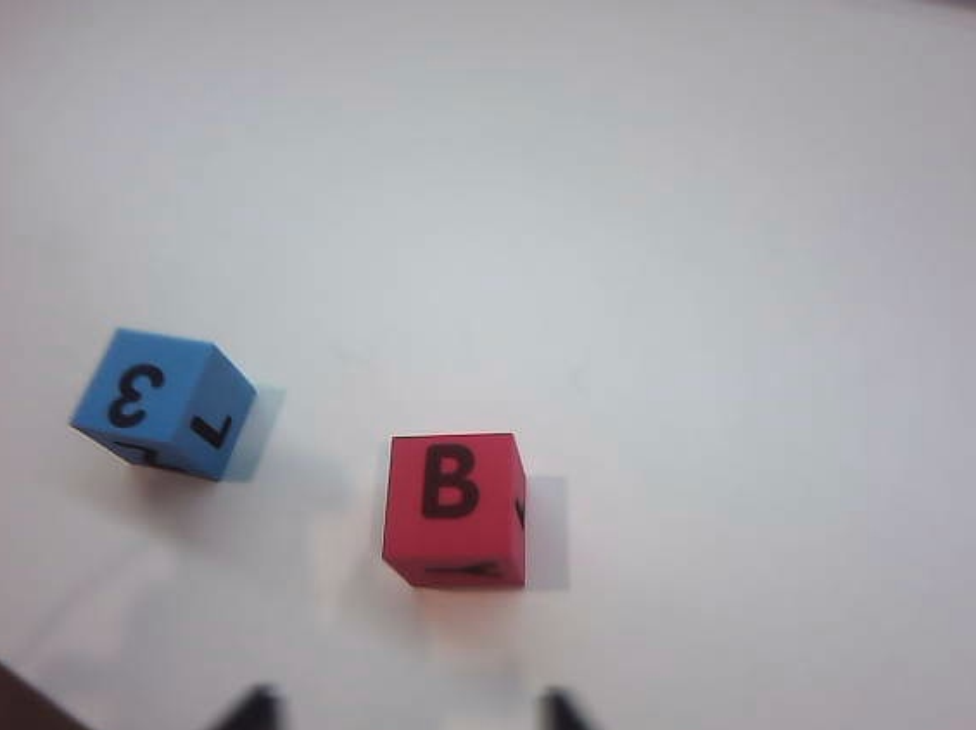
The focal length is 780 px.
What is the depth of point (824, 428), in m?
0.352
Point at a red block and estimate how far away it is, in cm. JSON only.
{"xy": [455, 516], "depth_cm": 30.4}
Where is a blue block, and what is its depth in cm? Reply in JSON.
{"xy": [166, 401], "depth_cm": 34.6}
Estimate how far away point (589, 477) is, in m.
0.359
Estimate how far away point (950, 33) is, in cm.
45.1
